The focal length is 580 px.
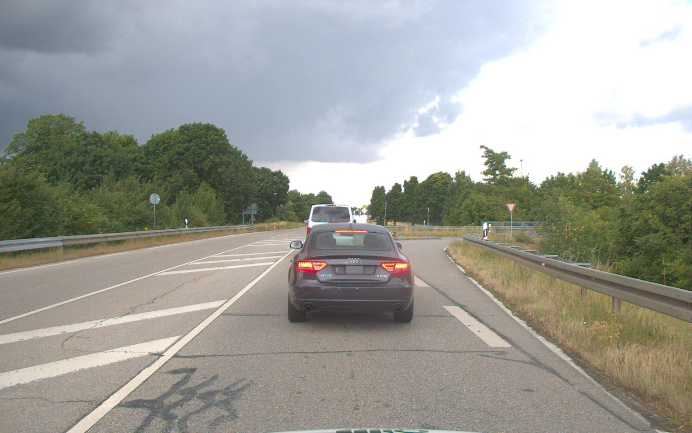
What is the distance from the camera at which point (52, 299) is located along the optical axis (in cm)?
1040

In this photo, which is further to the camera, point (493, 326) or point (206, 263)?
point (206, 263)

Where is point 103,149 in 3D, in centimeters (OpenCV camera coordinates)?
(-2526, -615, 5929)

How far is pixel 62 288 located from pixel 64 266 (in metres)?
6.06

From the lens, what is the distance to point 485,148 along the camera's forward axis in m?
72.1

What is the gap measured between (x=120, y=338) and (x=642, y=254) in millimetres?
24731

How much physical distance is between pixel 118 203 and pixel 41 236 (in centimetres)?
1063

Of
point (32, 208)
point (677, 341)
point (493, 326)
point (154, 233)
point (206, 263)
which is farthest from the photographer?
point (154, 233)

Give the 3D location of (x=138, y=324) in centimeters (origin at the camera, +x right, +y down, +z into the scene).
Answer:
(-298, 148, 815)

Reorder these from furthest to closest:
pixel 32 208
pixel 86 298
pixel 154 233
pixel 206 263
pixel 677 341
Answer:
pixel 154 233
pixel 32 208
pixel 206 263
pixel 86 298
pixel 677 341

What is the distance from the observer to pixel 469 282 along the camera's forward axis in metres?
13.8

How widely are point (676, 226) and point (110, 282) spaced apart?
22437mm

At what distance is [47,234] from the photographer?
22.3 metres

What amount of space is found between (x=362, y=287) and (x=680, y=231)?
22.2 metres

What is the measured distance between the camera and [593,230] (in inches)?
1625

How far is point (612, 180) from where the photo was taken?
79.4 m

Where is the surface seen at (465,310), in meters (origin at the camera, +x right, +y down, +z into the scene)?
(1.86, 1.53, 9.55)

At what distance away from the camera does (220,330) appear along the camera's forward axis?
7790 millimetres

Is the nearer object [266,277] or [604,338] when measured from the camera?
[604,338]

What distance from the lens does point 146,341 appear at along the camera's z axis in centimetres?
708

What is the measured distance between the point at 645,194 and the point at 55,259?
975 inches

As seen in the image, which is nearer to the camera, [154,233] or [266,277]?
[266,277]

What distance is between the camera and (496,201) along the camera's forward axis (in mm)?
68610
